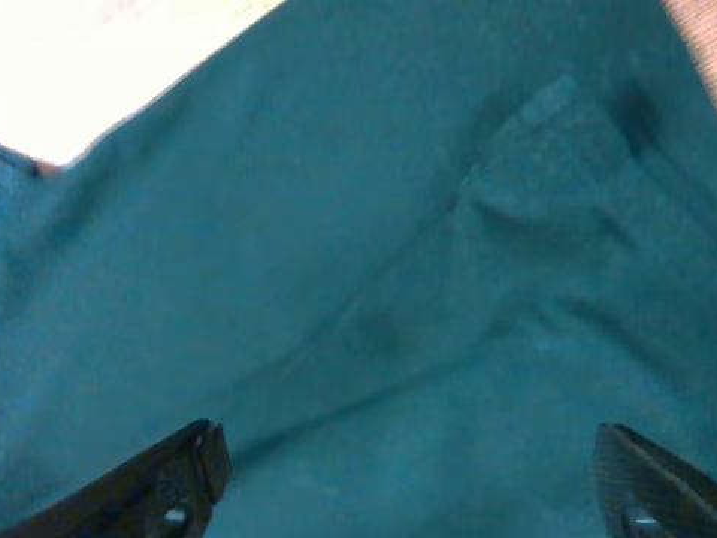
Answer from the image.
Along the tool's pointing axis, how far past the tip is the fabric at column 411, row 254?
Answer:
125 mm
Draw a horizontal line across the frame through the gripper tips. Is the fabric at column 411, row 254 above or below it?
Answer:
above
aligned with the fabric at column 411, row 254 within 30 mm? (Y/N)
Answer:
Y
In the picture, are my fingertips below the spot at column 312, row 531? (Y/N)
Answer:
N
